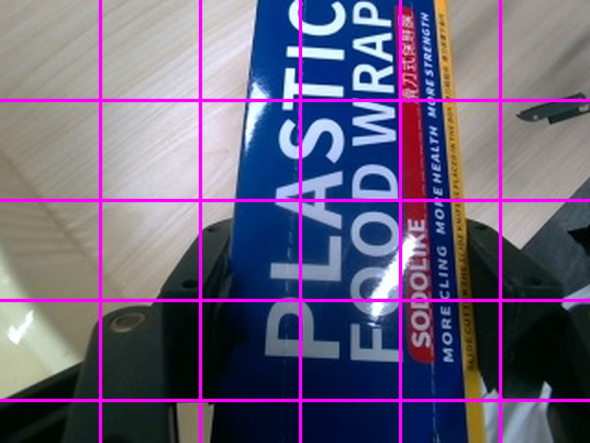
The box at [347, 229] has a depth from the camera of 4 inches.
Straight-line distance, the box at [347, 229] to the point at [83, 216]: 10 inches.
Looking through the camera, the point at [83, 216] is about 12 inches away.
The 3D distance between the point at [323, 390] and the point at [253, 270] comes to 1 inch.
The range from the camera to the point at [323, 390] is 3 inches.
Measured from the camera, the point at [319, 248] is 3 inches away.
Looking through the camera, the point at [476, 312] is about 3 inches away.
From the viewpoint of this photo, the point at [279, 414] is 3 inches away.
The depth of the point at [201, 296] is 3 inches.
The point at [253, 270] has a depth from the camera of 3 inches.
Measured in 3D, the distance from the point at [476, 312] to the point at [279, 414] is 2 inches.
